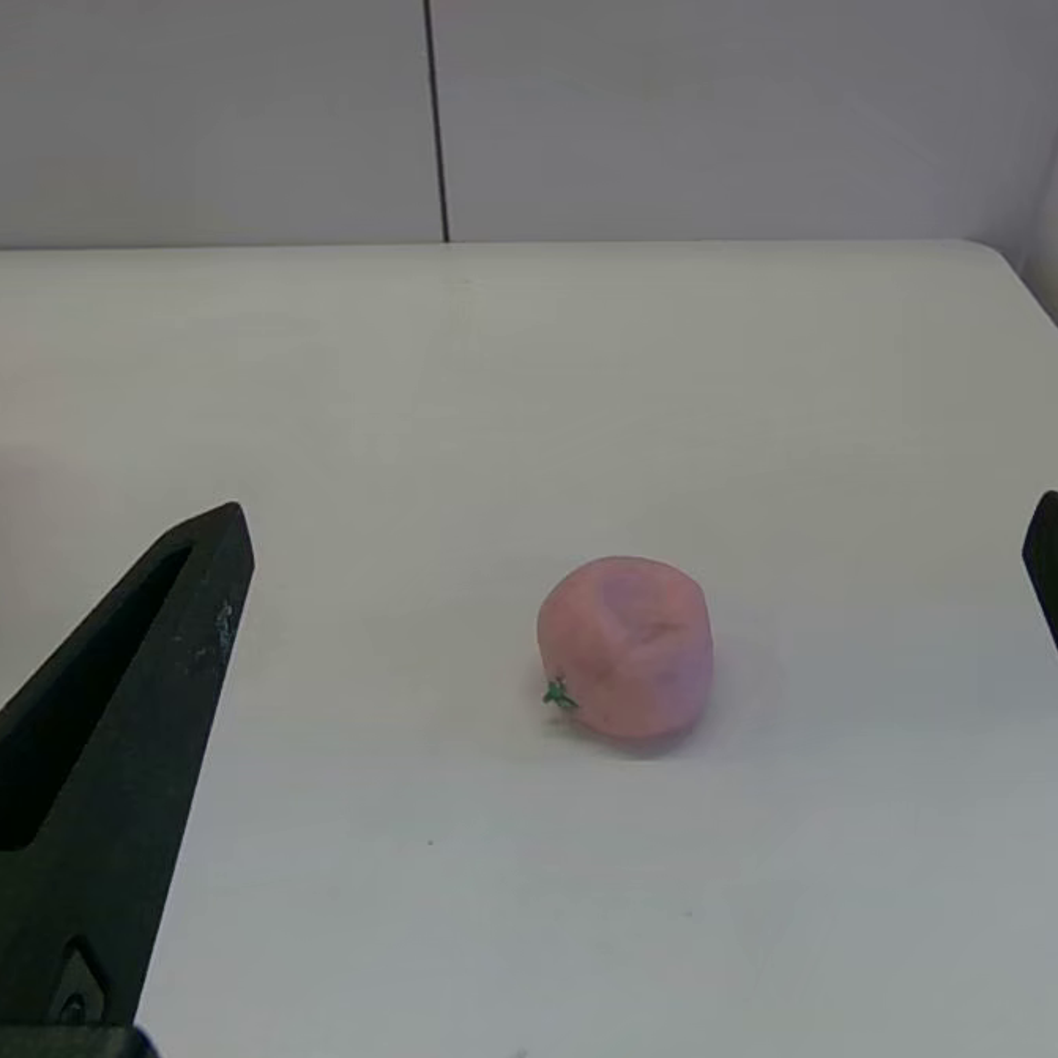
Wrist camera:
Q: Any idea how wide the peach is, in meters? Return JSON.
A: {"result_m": 0.064}
